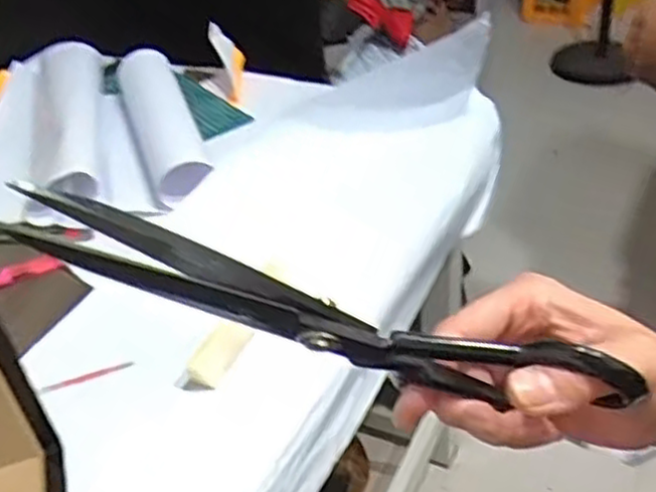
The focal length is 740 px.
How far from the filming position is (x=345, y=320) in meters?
0.27

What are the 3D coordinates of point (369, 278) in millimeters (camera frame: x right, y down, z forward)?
(51, 39, 903)

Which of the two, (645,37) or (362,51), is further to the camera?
(362,51)

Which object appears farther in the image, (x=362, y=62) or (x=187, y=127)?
(x=362, y=62)

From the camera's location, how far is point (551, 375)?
266 millimetres

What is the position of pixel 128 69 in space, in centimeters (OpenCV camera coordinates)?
(-29.0, -25.6, 108.7)

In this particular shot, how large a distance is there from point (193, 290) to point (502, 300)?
0.14m

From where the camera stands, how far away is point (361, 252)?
0.89m

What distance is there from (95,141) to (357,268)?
0.38m

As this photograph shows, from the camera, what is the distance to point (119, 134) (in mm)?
969

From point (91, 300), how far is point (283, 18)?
95.4 cm

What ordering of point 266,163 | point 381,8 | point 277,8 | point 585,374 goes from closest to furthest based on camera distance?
point 585,374, point 266,163, point 277,8, point 381,8

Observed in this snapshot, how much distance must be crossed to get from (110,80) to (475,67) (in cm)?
54.6

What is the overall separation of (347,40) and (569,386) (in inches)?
59.40

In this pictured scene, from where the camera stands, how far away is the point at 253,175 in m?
0.85

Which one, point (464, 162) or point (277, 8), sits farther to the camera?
point (277, 8)

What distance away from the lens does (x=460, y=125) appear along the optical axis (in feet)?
3.11

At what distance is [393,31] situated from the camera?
1827 millimetres

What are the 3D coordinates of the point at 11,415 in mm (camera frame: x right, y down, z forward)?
(-237, 127, 553)

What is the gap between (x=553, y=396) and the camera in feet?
0.86

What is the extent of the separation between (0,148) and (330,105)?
42.9 centimetres

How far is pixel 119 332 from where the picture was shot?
0.71 meters

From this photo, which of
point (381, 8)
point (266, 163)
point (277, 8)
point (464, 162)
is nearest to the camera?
point (266, 163)
